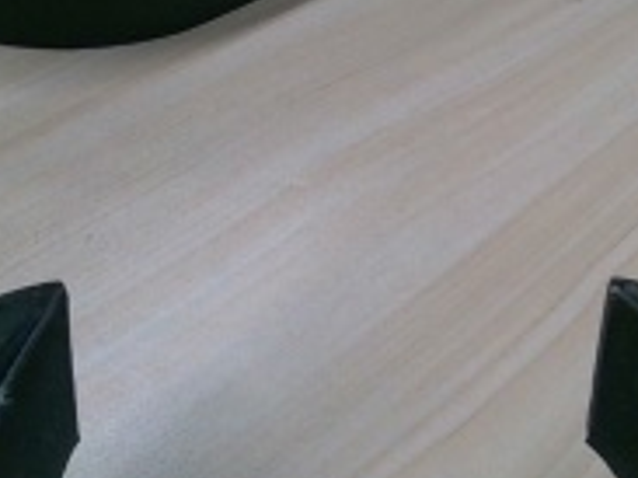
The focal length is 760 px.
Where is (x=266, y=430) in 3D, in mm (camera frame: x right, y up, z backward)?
(-11, -38, -148)

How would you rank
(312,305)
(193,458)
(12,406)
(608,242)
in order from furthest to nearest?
(608,242)
(312,305)
(193,458)
(12,406)

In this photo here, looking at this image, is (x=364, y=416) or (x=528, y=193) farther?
(x=528, y=193)

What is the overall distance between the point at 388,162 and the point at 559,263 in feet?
0.16

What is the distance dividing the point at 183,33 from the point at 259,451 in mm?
111

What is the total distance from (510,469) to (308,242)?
0.07m

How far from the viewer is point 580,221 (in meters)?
0.20

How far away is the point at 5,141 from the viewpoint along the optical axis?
16.8 centimetres

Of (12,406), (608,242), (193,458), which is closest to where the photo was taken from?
(12,406)

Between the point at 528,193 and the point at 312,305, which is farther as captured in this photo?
the point at 528,193

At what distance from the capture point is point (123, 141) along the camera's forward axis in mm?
176

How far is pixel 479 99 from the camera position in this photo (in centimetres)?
21.2

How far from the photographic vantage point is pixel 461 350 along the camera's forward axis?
0.17 meters

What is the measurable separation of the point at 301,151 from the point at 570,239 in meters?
0.07

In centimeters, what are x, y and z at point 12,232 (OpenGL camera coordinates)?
(-6.5, 0.1, -15.7)

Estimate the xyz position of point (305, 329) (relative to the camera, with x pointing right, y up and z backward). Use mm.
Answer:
(-3, -20, -162)

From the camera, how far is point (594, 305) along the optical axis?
18.4cm

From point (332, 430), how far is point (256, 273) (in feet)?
0.12

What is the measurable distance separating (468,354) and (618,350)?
76mm

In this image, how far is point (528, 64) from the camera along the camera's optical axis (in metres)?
0.23

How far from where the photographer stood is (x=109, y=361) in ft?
0.48

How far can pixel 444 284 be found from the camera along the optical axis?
177 millimetres
